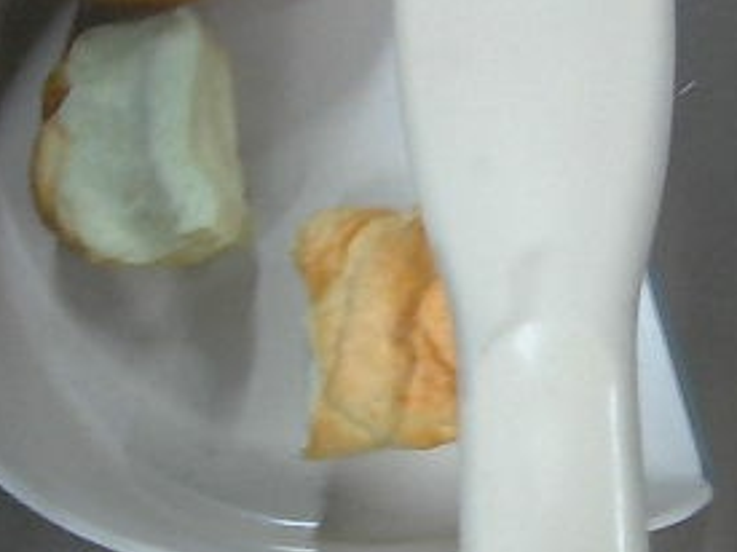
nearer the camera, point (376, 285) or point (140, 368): Point (376, 285).
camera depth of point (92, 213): 11.8 inches.
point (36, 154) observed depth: 12.1 inches.
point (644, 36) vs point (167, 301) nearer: Point (644, 36).
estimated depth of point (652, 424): 11.8 inches.
